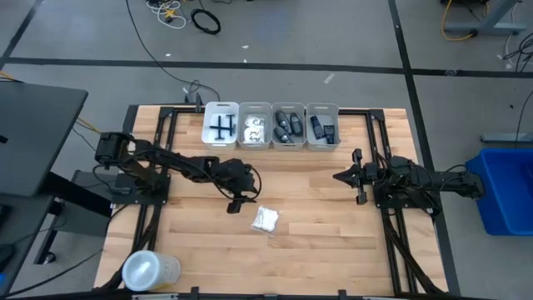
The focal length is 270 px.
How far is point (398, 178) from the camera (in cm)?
81.3
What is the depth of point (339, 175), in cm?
88.5
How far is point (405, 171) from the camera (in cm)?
77.9
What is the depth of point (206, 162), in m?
0.82
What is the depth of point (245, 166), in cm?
94.4
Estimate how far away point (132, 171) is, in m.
0.80
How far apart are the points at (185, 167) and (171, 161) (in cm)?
4.7
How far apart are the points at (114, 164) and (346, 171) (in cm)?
68.9
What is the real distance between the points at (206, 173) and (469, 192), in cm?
86.2
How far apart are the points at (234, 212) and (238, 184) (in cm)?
9.0
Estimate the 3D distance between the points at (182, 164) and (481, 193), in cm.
95.5
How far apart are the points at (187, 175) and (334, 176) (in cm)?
47.0
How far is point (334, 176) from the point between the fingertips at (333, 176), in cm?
0.6
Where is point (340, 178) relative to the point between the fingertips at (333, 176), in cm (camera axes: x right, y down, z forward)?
1.9, 0.7, -1.3
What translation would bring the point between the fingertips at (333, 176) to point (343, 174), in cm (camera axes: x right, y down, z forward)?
3.2, -0.6, -0.6
